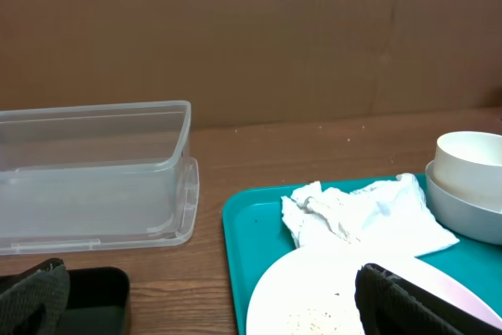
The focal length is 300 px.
- If the photo were flipped horizontally, which side would the tub located at (55, 172) be on, right or left?
= right
- To bring the tub located at (55, 172) to the middle of the view, should the image content be dragged right or left?
= right
